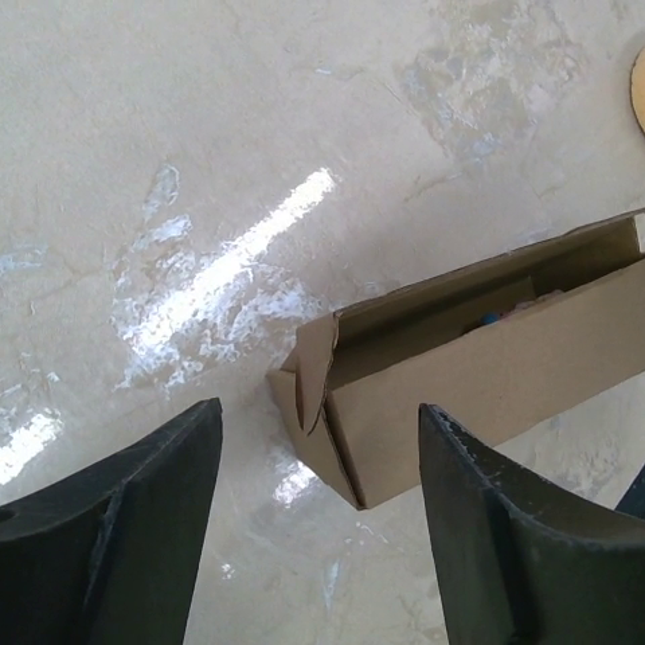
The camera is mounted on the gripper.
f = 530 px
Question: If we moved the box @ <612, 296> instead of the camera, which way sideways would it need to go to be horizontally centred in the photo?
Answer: left

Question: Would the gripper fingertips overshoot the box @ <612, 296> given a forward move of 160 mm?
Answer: Yep

